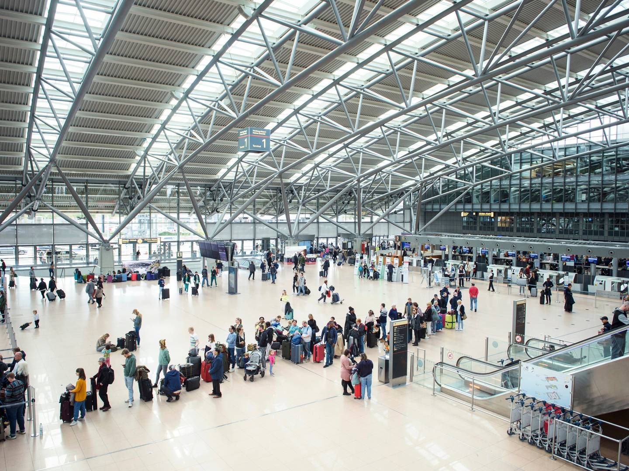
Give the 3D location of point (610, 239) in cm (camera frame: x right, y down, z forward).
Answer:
(2158, 27, 3591)

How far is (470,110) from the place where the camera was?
96.2 feet

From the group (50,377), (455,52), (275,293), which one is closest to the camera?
(50,377)

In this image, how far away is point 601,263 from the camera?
34.1 m

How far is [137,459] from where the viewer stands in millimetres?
8008

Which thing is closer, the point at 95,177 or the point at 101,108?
the point at 101,108

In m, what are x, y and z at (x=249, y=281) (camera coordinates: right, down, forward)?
(-4.06, 2.89, 30.89)

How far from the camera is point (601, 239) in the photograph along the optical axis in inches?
1432

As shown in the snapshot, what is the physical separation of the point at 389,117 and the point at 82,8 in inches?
508

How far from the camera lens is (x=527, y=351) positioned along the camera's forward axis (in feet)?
40.2

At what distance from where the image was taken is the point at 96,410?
32.8 feet

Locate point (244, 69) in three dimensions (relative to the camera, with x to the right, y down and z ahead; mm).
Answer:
(-2389, -5684, 16906)

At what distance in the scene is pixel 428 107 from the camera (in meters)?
25.8

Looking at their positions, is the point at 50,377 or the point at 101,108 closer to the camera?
the point at 50,377

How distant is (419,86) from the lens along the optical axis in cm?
2344

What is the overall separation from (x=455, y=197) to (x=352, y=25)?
38313 mm

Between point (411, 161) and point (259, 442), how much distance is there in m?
33.8

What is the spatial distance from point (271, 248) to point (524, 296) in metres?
26.2

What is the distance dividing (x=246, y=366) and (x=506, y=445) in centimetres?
611

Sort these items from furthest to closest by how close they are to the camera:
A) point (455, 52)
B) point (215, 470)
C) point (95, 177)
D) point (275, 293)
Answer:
point (95, 177) → point (275, 293) → point (455, 52) → point (215, 470)

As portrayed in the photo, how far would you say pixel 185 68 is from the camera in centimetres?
1820

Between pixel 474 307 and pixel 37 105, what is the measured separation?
68.6 feet

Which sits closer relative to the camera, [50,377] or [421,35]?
[50,377]
